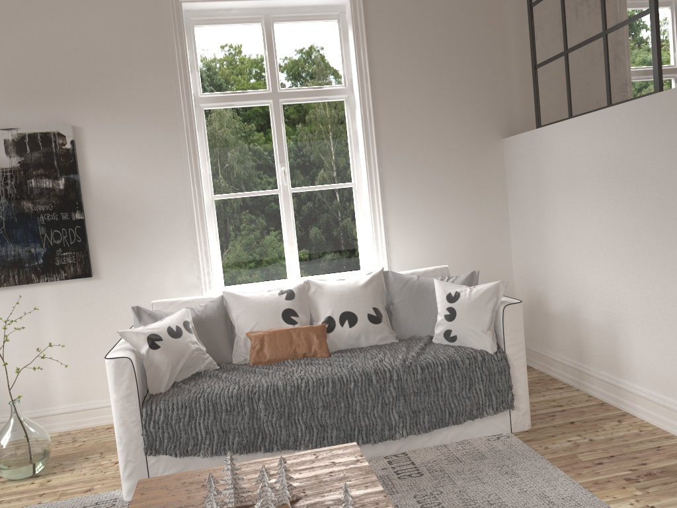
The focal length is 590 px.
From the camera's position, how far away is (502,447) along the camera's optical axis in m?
2.70

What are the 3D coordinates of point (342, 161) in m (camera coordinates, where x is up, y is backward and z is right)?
(0.63, -4.01, 0.03)

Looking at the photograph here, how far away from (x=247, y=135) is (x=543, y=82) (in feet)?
6.27

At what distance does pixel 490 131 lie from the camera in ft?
13.0

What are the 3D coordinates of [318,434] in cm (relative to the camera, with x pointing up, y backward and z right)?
(-81, -264, -9)

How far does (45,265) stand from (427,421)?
7.78 feet

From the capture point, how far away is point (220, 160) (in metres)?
3.85

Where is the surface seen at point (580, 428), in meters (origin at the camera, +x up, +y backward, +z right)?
(-0.84, -2.84, 1.17)

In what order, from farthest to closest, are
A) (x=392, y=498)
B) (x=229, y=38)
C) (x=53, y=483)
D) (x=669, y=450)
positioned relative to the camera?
(x=229, y=38) > (x=53, y=483) > (x=669, y=450) > (x=392, y=498)

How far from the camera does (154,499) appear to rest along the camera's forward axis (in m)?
1.88

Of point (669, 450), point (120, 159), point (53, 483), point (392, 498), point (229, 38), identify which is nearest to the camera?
point (392, 498)

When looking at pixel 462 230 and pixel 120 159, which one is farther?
pixel 462 230

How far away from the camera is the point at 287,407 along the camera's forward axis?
262cm

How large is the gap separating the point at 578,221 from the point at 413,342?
1.15 metres

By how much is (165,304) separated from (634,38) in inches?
107

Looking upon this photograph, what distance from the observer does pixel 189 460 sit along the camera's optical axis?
8.46 feet

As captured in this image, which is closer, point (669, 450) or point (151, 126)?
point (669, 450)

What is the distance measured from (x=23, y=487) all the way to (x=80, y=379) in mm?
848

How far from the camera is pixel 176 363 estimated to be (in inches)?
107

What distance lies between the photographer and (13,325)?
3477 mm

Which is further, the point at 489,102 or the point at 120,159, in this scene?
the point at 489,102

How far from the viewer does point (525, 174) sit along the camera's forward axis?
12.3 ft

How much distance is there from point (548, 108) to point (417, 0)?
1.11 meters
